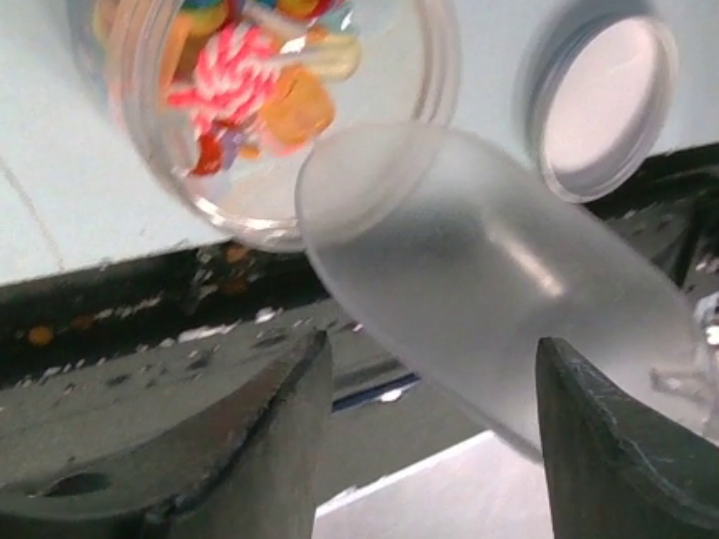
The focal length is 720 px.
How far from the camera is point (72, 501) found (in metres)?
0.070

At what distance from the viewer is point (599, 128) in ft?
1.072

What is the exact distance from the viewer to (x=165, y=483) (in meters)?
0.078

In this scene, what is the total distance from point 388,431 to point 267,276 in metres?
0.114

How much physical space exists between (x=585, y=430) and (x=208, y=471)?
4.8 cm

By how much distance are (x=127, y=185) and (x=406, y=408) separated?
0.586 feet

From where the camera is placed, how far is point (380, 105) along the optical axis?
0.256m

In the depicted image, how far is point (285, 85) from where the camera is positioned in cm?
20.1

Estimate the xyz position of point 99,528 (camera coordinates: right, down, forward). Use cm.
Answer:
(-1.8, 1.8, 5.3)

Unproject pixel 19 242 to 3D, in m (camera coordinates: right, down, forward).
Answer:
(-0.096, -0.008, 0.216)

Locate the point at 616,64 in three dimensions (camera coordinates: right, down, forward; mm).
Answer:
(116, -93, 311)

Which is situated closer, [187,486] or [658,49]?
[187,486]

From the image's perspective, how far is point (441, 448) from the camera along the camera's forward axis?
1.248ft

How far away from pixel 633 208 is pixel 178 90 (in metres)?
0.281

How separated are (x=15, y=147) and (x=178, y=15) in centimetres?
7.0

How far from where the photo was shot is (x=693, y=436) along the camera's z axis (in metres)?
0.087

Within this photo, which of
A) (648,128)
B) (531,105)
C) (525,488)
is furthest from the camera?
(525,488)

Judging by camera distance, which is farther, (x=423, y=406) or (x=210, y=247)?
(x=423, y=406)

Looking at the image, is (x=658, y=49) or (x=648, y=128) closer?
(x=658, y=49)

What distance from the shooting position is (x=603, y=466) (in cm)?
8.2

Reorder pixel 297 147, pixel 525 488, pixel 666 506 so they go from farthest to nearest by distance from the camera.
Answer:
pixel 525 488
pixel 297 147
pixel 666 506

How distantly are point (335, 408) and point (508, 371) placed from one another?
0.548 feet

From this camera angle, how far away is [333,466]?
336mm
